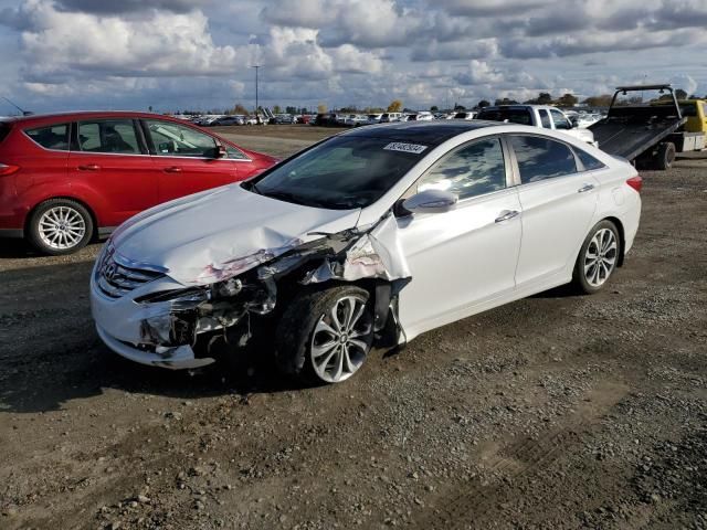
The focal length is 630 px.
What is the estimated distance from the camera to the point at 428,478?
3.05 metres

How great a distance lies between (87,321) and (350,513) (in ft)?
10.4

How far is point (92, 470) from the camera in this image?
3.10m

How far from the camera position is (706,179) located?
1421 centimetres

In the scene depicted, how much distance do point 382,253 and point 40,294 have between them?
3.63 m

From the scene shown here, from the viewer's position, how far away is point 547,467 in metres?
3.14

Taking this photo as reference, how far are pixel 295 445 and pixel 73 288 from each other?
11.8 feet

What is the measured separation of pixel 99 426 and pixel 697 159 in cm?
2035

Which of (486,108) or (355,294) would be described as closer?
(355,294)

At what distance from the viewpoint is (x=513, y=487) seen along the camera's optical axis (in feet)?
9.80

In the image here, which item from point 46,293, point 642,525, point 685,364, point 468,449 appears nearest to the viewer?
point 642,525

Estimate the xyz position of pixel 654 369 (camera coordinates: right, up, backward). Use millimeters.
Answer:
(2052, -712, -4262)

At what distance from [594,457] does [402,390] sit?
120cm

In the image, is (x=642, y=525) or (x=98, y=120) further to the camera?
(x=98, y=120)

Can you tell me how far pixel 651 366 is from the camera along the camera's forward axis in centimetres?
431

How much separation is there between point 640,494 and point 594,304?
111 inches

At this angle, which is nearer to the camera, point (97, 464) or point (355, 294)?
point (97, 464)

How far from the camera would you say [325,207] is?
4.20 m

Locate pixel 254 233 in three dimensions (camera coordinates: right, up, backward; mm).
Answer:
(-605, 193, -3828)

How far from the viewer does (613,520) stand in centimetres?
275

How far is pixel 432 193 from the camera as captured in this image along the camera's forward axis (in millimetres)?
4051

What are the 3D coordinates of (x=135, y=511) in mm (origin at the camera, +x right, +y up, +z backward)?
(-973, -1101, -2789)

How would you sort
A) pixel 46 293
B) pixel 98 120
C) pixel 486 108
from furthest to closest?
pixel 486 108 → pixel 98 120 → pixel 46 293
